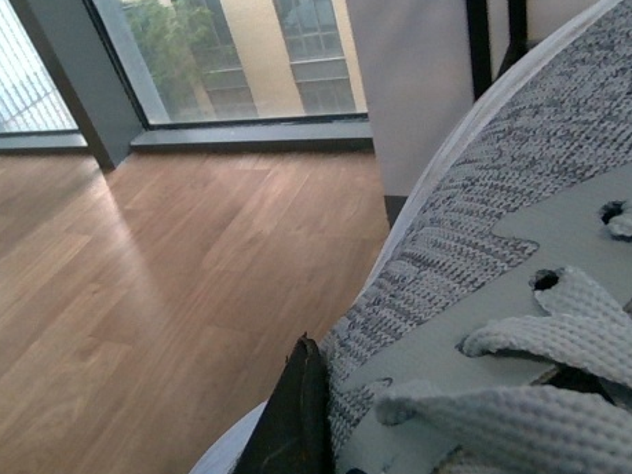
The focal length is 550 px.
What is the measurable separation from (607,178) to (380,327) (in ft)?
0.14

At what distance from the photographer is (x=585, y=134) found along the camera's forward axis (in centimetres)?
9.6

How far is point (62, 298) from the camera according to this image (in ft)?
3.65

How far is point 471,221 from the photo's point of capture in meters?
0.10

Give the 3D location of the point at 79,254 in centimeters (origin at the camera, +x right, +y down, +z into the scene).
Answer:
(-54.9, 4.0, 123.5)

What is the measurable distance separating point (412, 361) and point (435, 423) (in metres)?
0.01

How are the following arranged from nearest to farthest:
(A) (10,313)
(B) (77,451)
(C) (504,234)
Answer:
1. (C) (504,234)
2. (B) (77,451)
3. (A) (10,313)

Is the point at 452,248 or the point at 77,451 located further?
the point at 77,451

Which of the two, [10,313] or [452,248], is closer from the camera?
[452,248]

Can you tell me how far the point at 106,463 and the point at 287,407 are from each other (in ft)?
2.65

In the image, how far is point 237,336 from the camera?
35.61 inches

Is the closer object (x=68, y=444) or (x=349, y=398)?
(x=349, y=398)

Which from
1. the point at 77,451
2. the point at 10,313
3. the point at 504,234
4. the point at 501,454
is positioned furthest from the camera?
the point at 10,313

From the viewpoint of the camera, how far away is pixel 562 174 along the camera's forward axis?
0.302 ft

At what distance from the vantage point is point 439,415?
0.231 ft

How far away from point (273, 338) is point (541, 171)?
2.661ft

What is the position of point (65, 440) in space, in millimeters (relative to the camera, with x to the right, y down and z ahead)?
(-386, 314, 815)

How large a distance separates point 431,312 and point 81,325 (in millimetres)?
1062

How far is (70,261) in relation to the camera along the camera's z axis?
122.2cm

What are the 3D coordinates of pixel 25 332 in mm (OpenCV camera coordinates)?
(-579, 191, 1050)

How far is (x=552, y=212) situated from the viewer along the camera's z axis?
8.7 centimetres

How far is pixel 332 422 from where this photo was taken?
7.8 centimetres

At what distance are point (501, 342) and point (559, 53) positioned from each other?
75 millimetres
